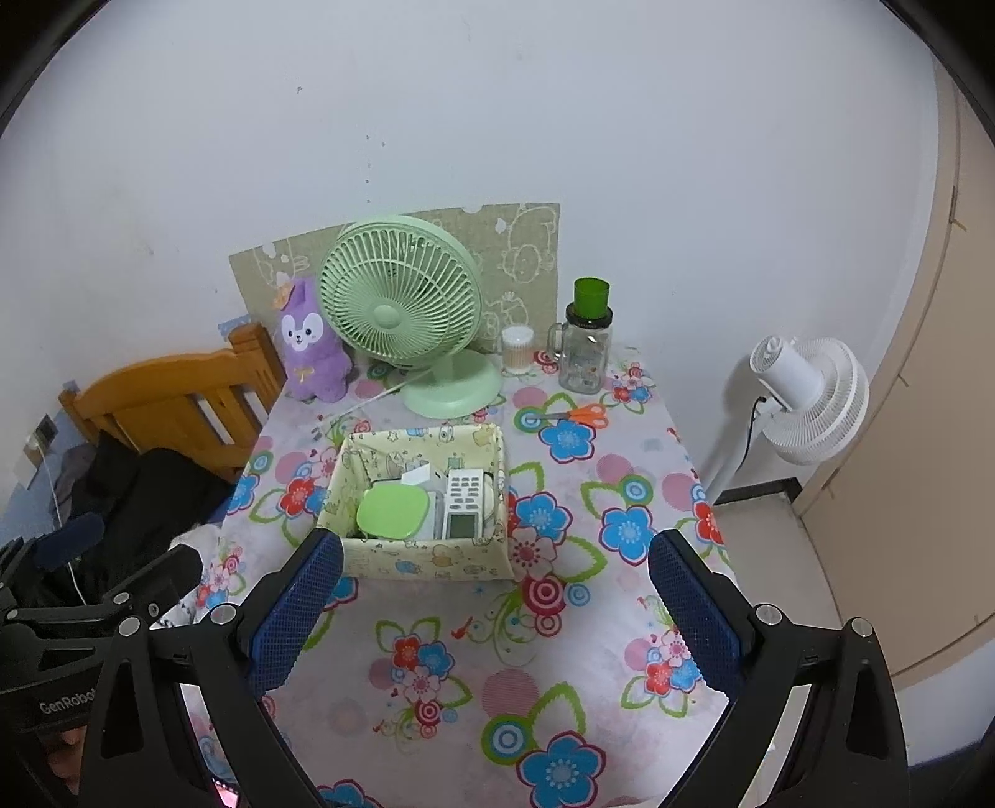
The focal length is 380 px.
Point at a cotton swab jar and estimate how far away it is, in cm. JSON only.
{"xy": [517, 348], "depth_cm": 63.8}
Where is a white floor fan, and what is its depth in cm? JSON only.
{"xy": [808, 398], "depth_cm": 57.8}
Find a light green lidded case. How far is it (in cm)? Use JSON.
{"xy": [393, 510], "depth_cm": 43.4}
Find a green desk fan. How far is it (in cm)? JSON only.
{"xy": [401, 310], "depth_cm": 42.5}
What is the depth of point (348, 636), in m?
0.367
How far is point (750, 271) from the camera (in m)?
0.608
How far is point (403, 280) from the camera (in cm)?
39.4
